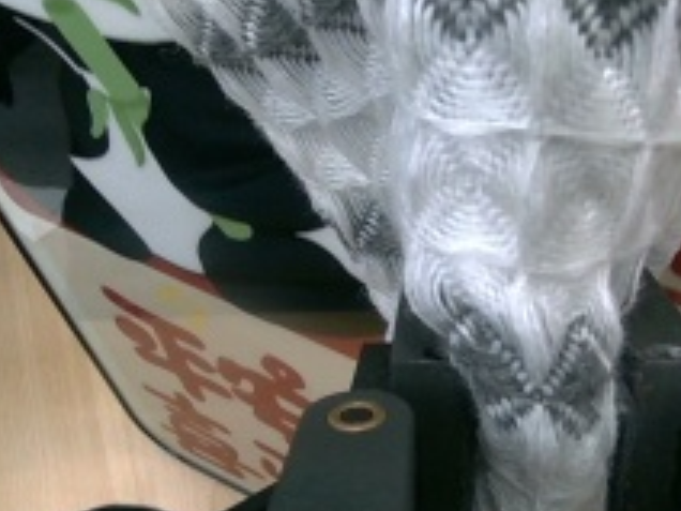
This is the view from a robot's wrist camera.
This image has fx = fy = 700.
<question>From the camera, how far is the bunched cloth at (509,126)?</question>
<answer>6.0cm</answer>
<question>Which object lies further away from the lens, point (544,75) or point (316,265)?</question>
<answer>point (316,265)</answer>
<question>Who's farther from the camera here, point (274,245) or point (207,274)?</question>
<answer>point (207,274)</answer>
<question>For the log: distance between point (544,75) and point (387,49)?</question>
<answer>1.5cm</answer>
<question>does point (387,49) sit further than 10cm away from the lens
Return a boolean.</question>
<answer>false</answer>
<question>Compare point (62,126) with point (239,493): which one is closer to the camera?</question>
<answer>point (62,126)</answer>
